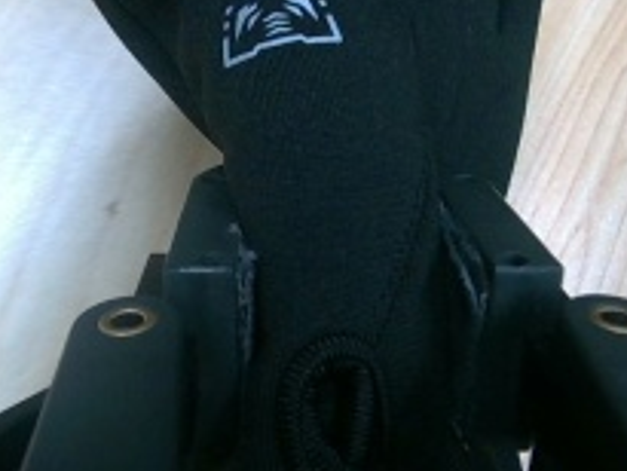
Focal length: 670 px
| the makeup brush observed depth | no makeup brush in view |
